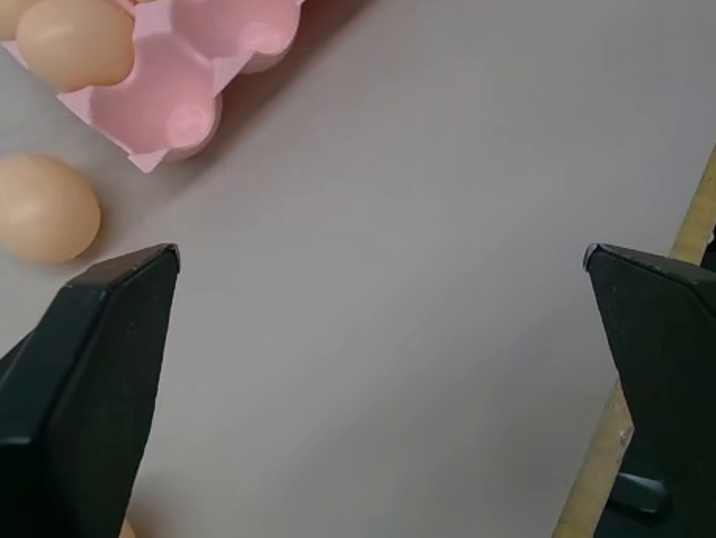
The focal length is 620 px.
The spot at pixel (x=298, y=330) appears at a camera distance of 205 mm.
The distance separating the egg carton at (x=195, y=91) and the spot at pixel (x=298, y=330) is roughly 103 mm.
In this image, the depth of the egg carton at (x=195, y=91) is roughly 232 mm.
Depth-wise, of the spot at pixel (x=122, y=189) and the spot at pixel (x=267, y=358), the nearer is the spot at pixel (x=267, y=358).
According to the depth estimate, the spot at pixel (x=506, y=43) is 229 mm from the camera.
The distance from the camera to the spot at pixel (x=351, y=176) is 222 mm.
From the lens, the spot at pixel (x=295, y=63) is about 245 mm away.
